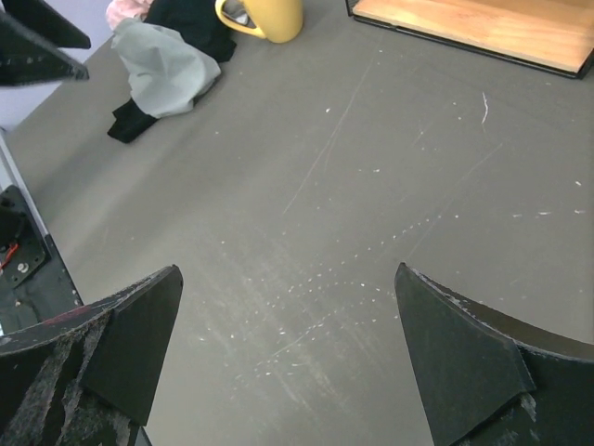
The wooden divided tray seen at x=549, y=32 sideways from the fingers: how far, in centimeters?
28cm right.
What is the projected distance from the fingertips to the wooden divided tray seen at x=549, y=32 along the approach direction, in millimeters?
About 325mm.
